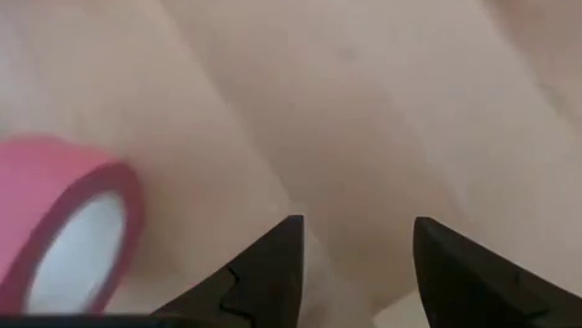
Q1. Along the viewing direction, how far away is the surface at (x=227, y=92)? No need to be exact. Tell me briefly.
A1. About 14 cm from the camera.

Q2. Give the depth of the surface at (x=102, y=232) relative to the camera. No need to be exact. Tell me briefly.
A2. 13 cm, roughly.

Q3. How far is the surface at (x=395, y=224) from me, looking through this camera? No need to be exact. Tell me briefly.
A3. Depth: 14 cm.

Q4. How long would a straight line from the surface at (x=441, y=103) to the surface at (x=102, y=232) be? No need to be exact. Tell me briefly.
A4. That's roughly 12 cm.

